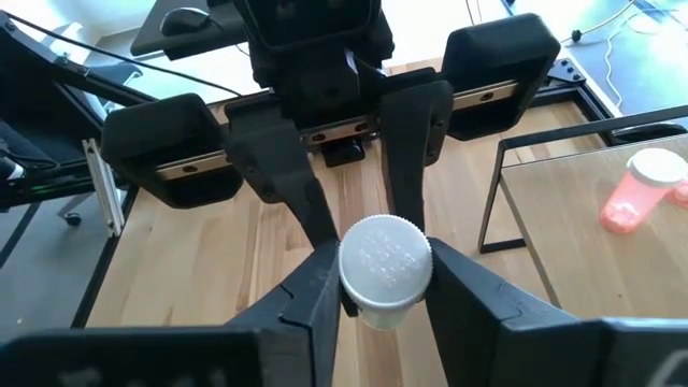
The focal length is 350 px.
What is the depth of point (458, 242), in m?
0.42
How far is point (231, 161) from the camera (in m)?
0.14
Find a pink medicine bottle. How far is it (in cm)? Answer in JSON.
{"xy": [658, 168], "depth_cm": 20.3}
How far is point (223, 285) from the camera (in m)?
0.45
